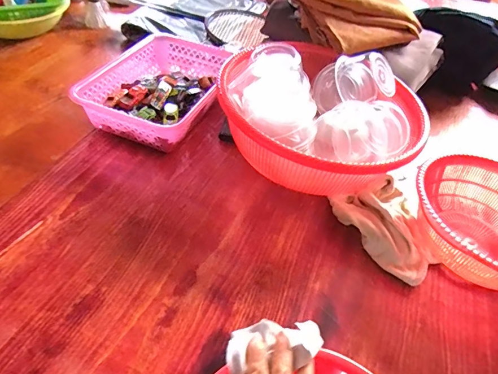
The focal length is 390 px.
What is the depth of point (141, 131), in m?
0.720
